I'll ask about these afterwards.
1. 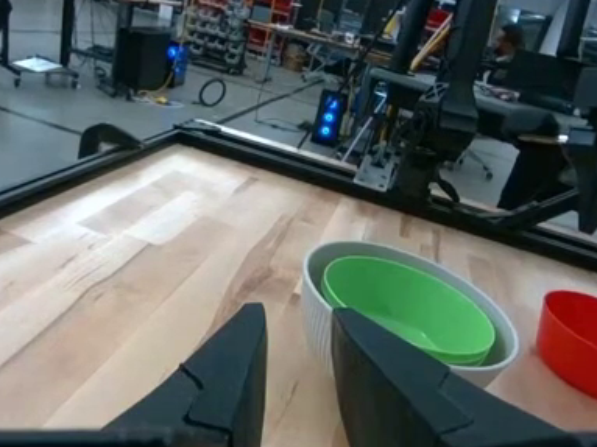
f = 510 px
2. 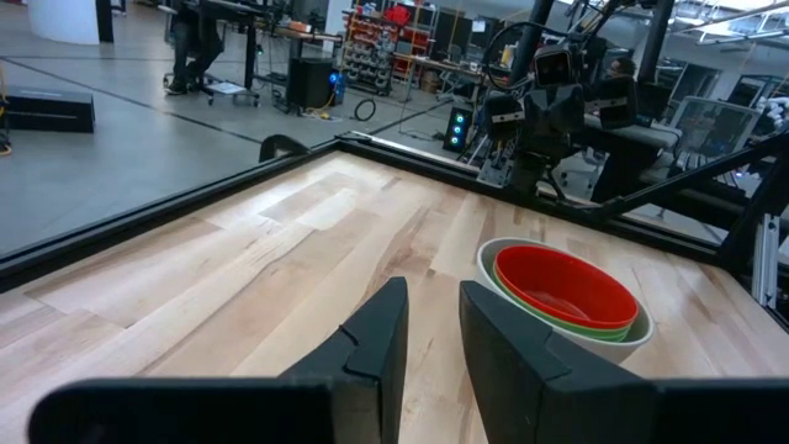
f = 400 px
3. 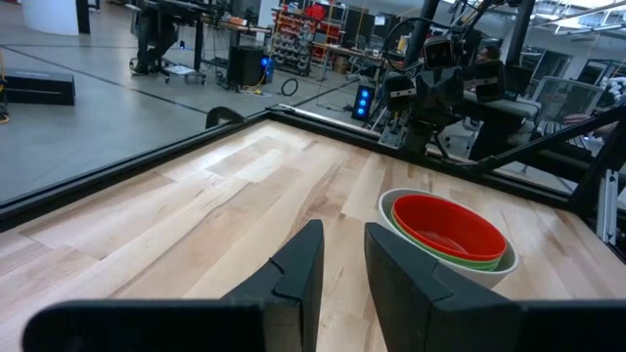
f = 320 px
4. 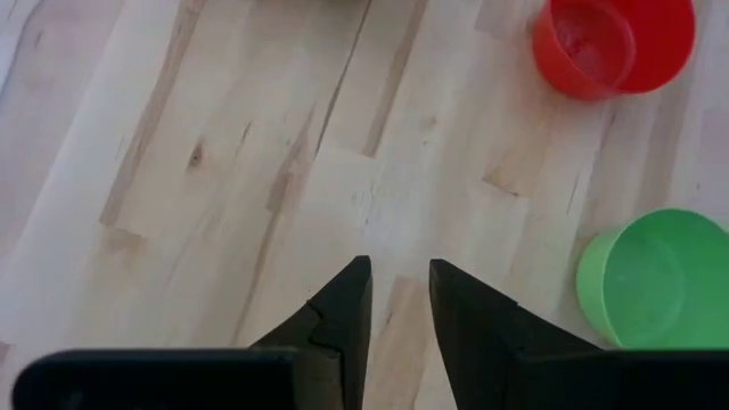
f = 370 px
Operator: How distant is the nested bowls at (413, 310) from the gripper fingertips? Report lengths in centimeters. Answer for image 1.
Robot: about 32.7 cm
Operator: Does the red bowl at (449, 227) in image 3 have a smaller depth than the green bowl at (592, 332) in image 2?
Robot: no
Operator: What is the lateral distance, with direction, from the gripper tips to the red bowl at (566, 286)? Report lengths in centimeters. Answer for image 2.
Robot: right by 15.6 cm
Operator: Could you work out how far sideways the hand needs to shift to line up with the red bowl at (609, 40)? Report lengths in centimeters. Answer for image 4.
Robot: right by 20.2 cm
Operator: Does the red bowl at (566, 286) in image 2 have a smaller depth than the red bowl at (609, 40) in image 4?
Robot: no
